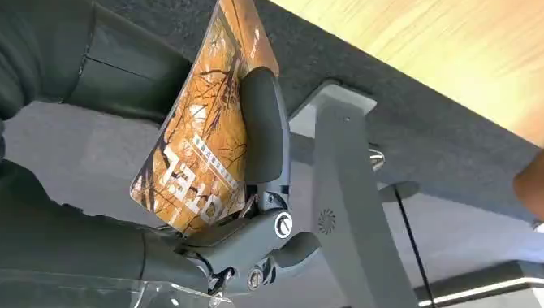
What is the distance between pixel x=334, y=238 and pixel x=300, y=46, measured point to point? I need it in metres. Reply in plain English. Pixel x=300, y=46 lies at a distance from pixel x=334, y=238 of about 0.68 m.
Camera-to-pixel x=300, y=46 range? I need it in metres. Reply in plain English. The distance between the lens and pixel x=300, y=46 is 1.27 m.
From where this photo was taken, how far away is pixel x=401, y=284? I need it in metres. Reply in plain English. Pixel x=401, y=284 has a depth from the camera of 1.13 m.
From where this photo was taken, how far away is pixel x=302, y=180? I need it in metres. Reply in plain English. From the viewpoint of this photo, pixel x=302, y=180 is 2.10 m away.
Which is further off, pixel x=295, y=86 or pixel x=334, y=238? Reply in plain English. Comparing how far pixel x=295, y=86 and pixel x=334, y=238 are from the camera, the farther is pixel x=295, y=86.
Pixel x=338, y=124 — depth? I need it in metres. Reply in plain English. The range from the camera to pixel x=338, y=124 is 1.43 m.
